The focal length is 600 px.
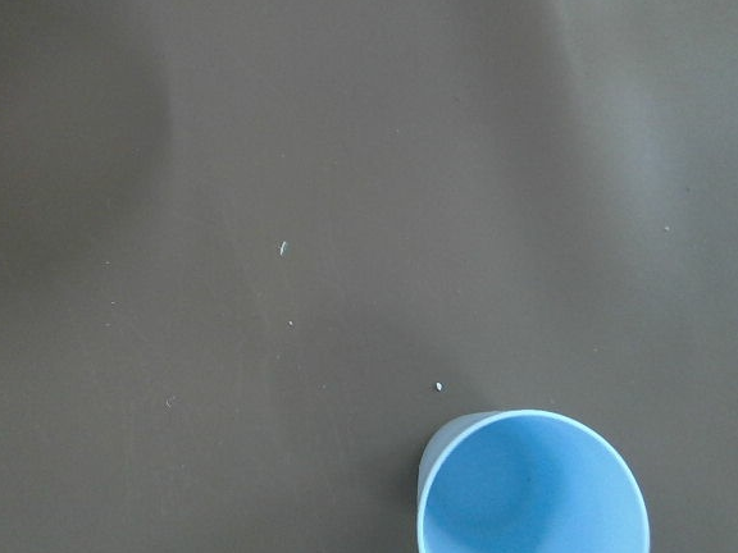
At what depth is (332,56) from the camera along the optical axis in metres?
0.31

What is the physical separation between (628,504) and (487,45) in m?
0.23

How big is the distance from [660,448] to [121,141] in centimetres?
30.3

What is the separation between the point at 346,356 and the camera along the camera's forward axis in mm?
285

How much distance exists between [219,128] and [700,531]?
0.989 ft

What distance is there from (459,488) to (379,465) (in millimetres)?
38

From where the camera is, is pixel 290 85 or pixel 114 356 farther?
pixel 290 85

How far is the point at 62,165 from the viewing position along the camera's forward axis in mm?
296

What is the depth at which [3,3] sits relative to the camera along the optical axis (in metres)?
0.31

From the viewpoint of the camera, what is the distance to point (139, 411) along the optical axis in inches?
10.95

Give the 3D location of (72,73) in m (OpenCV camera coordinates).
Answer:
(-0.152, -0.104, 0.303)

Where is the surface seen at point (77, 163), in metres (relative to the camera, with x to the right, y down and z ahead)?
(-0.146, -0.057, 0.296)

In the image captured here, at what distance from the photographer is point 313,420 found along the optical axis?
0.28 meters

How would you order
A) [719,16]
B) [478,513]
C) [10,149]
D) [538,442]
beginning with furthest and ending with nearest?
[719,16] → [10,149] → [478,513] → [538,442]

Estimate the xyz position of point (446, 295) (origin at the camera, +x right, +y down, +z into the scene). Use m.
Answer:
(0.038, 0.009, 0.291)

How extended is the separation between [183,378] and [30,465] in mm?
81

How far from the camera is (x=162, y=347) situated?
283 millimetres

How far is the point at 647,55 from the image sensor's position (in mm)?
314

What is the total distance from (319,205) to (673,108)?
18.8 centimetres

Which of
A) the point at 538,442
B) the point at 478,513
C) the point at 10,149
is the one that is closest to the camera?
the point at 538,442

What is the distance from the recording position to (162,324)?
0.28m

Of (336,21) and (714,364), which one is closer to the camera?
(714,364)
